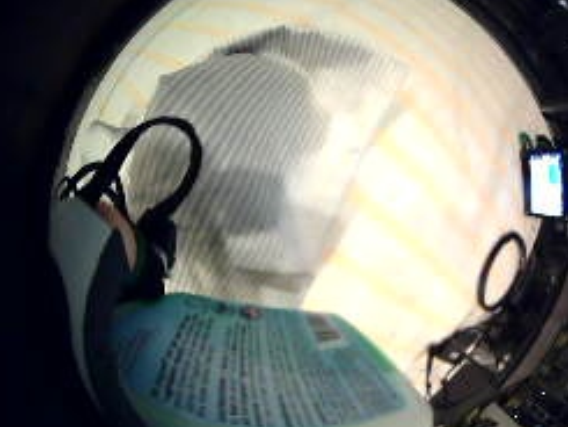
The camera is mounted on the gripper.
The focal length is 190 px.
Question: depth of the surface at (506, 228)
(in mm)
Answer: about 146 millimeters

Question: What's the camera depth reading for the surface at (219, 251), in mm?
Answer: about 174 millimeters

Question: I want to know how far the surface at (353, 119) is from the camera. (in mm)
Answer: about 152 millimeters

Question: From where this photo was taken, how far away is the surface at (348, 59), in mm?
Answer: about 138 millimeters

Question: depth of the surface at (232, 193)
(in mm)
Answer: about 165 millimeters

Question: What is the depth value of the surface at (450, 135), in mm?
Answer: about 151 millimeters

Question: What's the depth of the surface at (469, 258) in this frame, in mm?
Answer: about 163 millimeters

